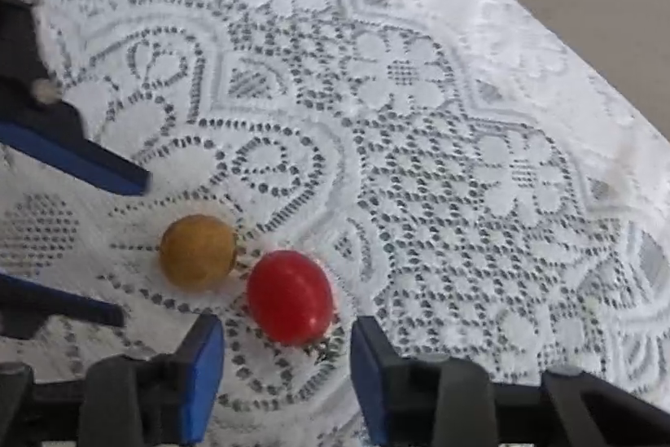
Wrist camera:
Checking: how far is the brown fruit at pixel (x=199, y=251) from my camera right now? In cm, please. About 19.5 centimeters.
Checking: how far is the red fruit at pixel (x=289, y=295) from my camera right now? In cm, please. About 19.4 centimeters.
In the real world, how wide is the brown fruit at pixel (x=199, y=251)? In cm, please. About 2.7 centimeters.
